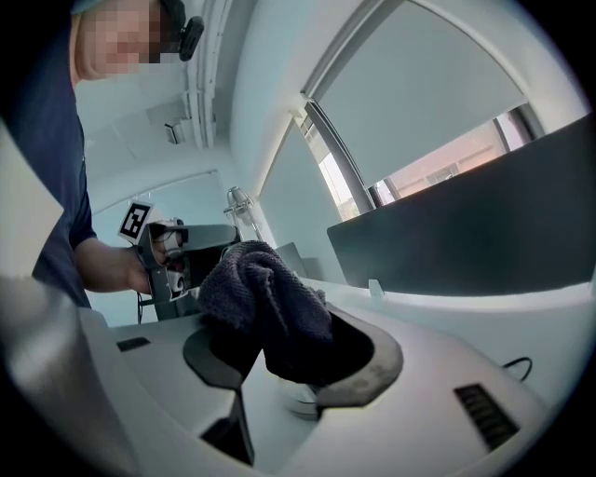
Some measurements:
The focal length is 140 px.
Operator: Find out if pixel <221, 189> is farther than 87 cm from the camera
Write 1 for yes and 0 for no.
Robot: 1
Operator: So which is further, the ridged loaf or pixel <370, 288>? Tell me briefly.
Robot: I can't answer that: there isn't a ridged loaf in the photo.
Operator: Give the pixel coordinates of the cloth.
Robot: <265, 299>
